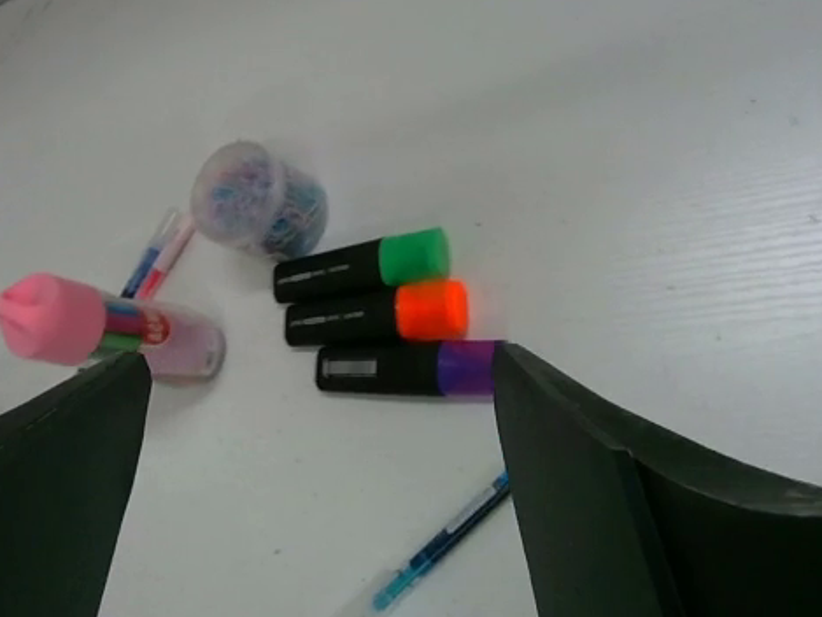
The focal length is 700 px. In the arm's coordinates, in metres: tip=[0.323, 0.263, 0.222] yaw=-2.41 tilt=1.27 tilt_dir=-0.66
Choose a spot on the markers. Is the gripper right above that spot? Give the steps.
Markers: at (374, 314)
Where the gripper would land: (563, 443)
Offset right in the image ≈ -0.082 m
Offset up in the image ≈ 0.069 m
Image right, in the arm's axes = (cos(yaw), sin(yaw)) = (cos(-2.41), sin(-2.41)) = (-0.744, -0.668)
Image up, in the arm's axes = (-sin(yaw), cos(yaw)) = (0.668, -0.744)
Move = offset right * image right + offset up * image up = -0.082 * (-0.744, -0.668) + 0.069 * (0.668, -0.744) = (0.107, 0.003) m
New position = tip + move = (0.323, 0.263) + (0.107, 0.003) = (0.430, 0.266) m
Distance to move = sqrt(0.107^2 + 0.003^2) = 0.107 m
Lined up (within 0.02 m)? 0.107 >= 0.02, so no
